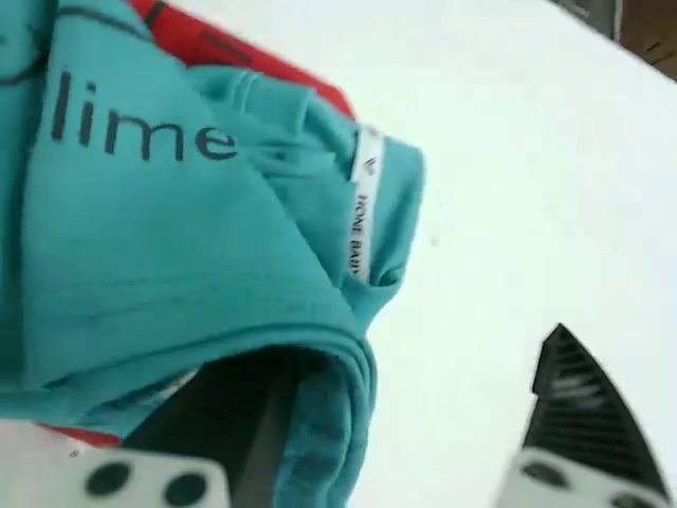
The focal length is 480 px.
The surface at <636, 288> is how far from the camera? 11.3 inches
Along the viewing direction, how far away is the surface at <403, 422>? 8.6 inches
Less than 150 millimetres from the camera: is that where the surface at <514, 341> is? no
